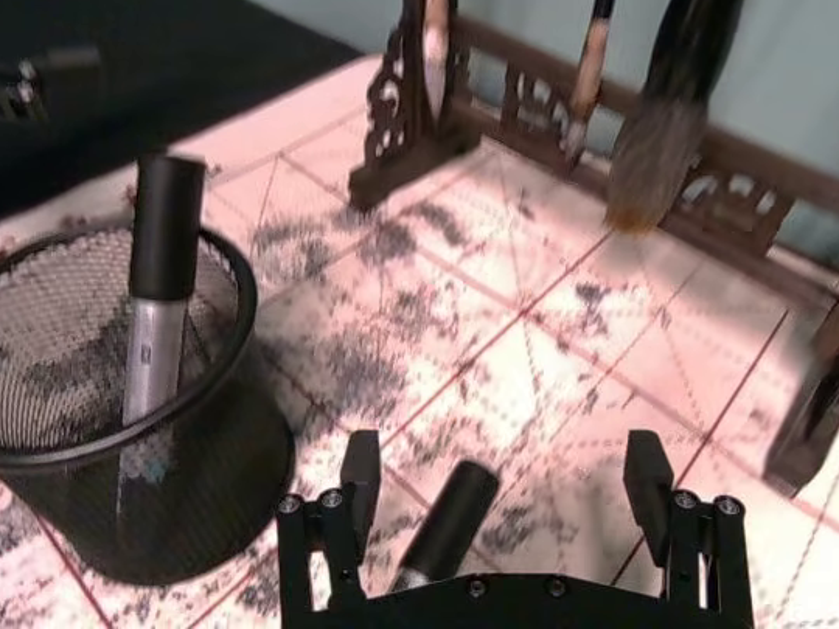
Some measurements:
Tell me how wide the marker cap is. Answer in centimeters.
1.8
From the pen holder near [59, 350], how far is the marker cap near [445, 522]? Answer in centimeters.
17.5
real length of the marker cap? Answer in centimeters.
4.3
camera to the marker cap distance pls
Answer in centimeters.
21.5
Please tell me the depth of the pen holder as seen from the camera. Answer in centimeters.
25.2
